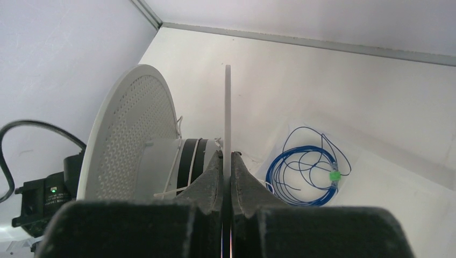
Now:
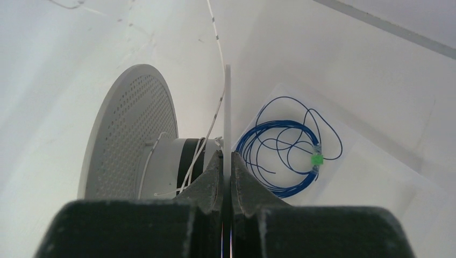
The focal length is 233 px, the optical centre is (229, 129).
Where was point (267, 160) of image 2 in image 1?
[292, 179]
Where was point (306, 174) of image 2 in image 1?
[327, 189]
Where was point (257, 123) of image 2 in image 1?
[283, 150]
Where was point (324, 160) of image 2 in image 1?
[341, 176]
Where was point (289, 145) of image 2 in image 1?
[310, 166]
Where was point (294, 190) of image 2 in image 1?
[317, 203]
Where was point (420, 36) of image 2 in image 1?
[431, 56]
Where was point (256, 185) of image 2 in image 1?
on the gripper
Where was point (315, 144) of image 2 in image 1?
[332, 163]
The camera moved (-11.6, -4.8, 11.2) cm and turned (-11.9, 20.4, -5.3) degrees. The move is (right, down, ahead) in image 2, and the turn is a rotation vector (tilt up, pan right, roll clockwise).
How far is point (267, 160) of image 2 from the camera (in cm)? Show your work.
Match in image 1: (292, 179)
Lens distortion: small
With the camera's turn undone = (292, 179) rotated by (11.9, -20.4, 5.3) degrees = (204, 130)
Disparity in x = 204 - 267 = -63 px
Pixels from centre = 204 - 229 = -25 px
Depth = (focal length * move right - pixels from centre * move ahead) / disparity = (233 * (-11.6) - (-25) * 11.2) / (-63) = (-2702.8 - (-280)) / (-63) = -2422.8 / (-63) = 38.5 cm
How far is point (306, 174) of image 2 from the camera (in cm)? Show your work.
Match in image 1: (327, 189)
Lens distortion: small
With the camera's turn undone = (327, 189) rotated by (11.9, -20.4, 5.3) degrees = (234, 141)
Disparity in x = 234 - 306 = -72 px
Pixels from centre = 234 - 229 = 5 px
Depth = (focal length * move right - pixels from centre * move ahead) / disparity = (233 * (-11.6) - 5 * 11.2) / (-72) = (-2702.8 - 56) / (-72) = -2758.8 / (-72) = 38.3 cm
